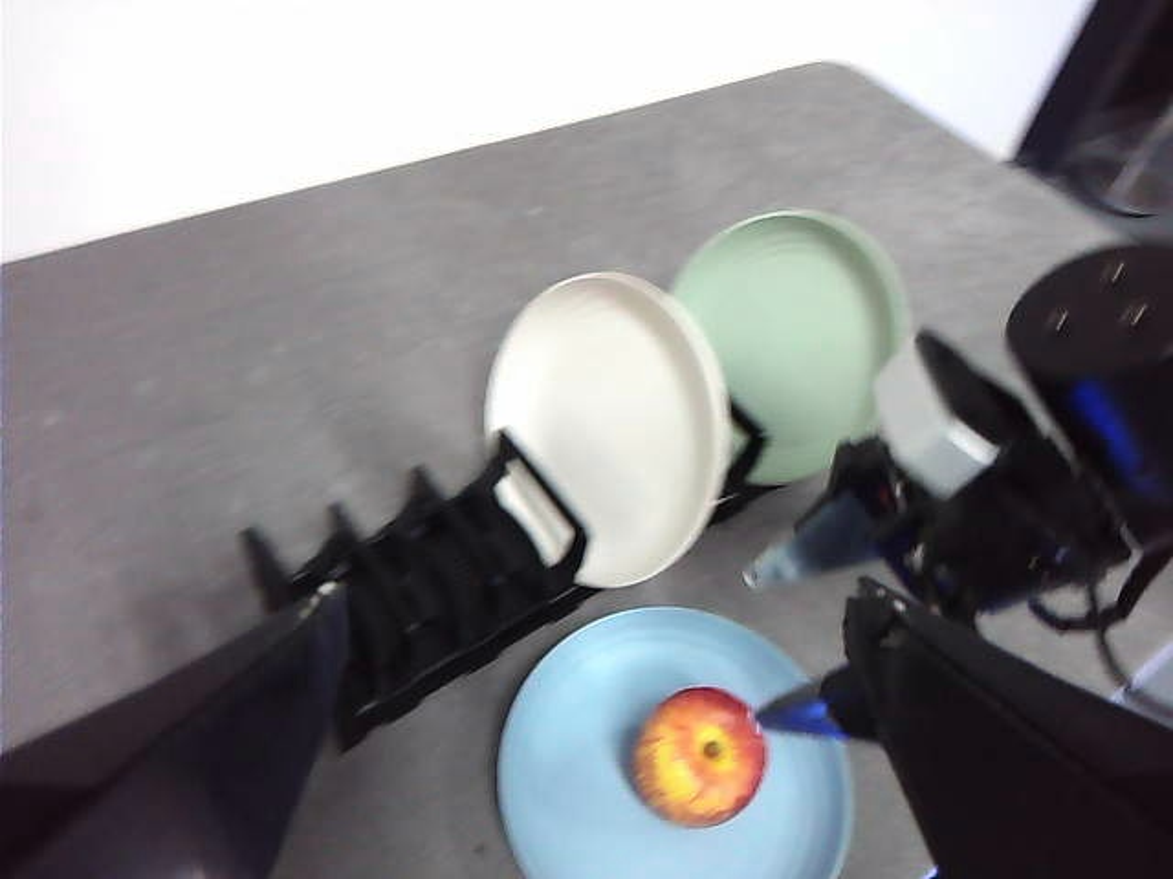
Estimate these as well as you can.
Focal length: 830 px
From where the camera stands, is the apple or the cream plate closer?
the apple
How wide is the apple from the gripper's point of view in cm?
It measures about 7.0 centimetres.
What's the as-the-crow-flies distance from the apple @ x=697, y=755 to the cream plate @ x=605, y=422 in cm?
I'd say 22.2 centimetres.
